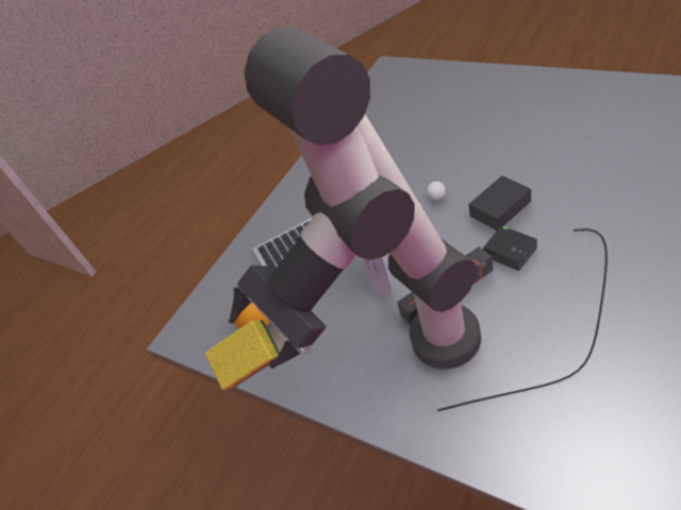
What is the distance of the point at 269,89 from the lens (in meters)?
0.60

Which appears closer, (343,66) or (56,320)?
(343,66)

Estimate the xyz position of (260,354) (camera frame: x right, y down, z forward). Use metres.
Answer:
(-0.101, 0.125, 0.768)

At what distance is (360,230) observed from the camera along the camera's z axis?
26.91 inches

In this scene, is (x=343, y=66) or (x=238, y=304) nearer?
(x=343, y=66)

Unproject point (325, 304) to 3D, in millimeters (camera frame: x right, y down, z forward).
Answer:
(-30, 97, 1199)

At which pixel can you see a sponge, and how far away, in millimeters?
[242, 354], 779 millimeters

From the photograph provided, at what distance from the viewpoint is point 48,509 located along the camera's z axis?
2047mm

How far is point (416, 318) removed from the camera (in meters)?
1.08

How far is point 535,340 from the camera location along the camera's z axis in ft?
3.39

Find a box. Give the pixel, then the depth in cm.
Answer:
[511, 248], 114.4 cm

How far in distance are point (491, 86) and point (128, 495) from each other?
1.70m

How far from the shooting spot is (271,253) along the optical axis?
51.51 inches

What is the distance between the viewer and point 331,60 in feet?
1.89

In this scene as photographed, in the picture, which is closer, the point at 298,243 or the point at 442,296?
the point at 298,243

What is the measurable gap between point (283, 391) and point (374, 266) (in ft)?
0.91

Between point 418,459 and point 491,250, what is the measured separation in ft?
1.38

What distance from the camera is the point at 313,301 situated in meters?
0.75

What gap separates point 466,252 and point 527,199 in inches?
6.73
